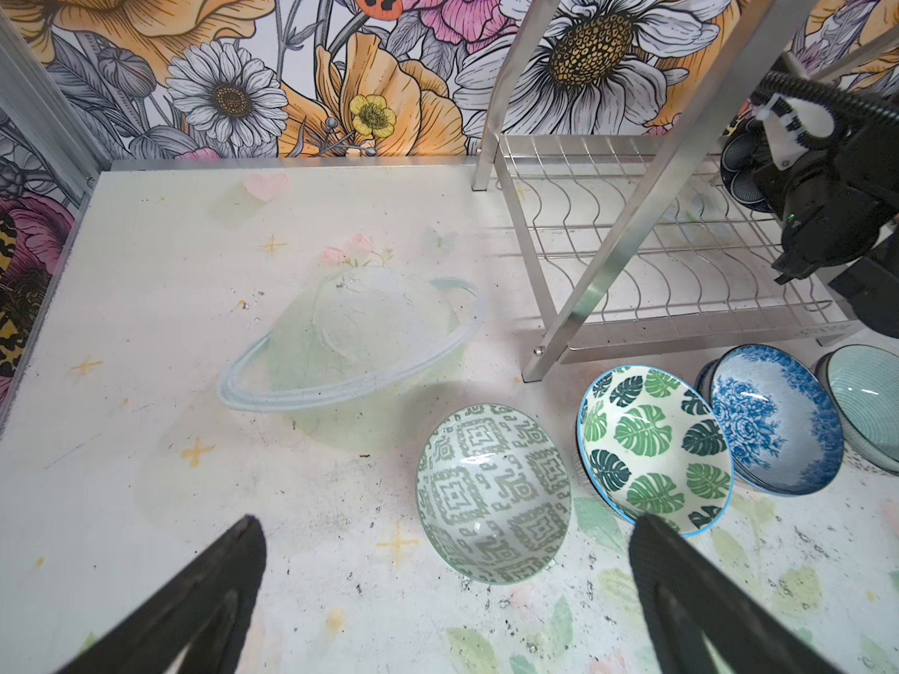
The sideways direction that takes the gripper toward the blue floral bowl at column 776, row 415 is right.
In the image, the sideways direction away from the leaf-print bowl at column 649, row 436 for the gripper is left.
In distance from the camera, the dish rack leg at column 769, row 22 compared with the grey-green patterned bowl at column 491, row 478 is closer.
